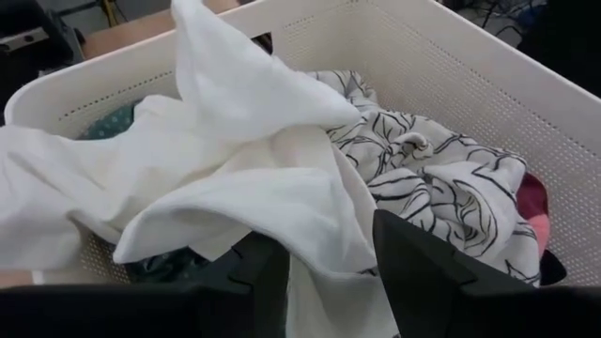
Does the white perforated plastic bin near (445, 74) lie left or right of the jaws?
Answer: Right.
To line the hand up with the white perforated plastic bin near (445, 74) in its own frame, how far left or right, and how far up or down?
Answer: Right by 10.4 centimetres, up by 4.2 centimetres.
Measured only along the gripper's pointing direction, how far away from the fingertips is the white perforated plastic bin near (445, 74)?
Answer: Roughly 16.3 centimetres.
